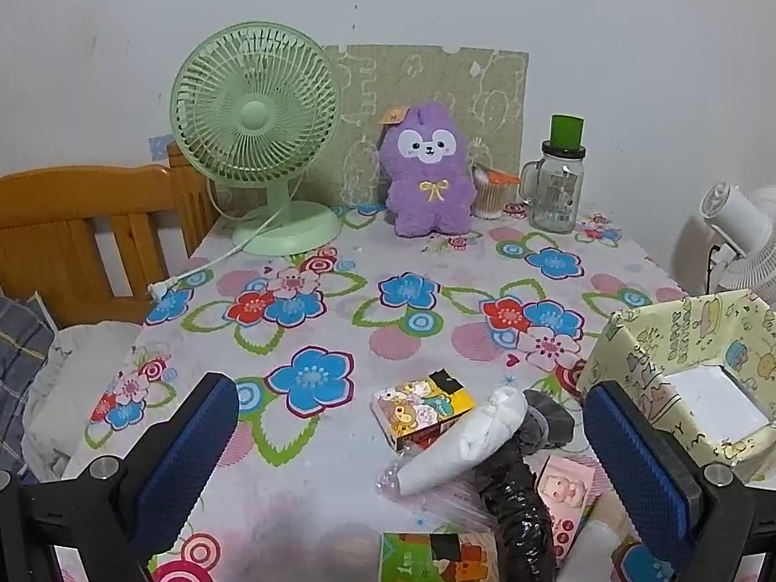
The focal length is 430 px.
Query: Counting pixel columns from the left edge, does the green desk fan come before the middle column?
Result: Yes
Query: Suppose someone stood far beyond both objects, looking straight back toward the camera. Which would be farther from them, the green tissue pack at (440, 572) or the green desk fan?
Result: The green tissue pack
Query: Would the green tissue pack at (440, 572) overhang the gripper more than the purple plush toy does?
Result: No
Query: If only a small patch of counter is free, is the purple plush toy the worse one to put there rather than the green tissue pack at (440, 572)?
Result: Yes
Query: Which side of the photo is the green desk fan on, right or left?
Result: Left
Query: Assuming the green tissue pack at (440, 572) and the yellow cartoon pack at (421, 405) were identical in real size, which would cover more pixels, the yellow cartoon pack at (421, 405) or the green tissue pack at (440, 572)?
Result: The green tissue pack
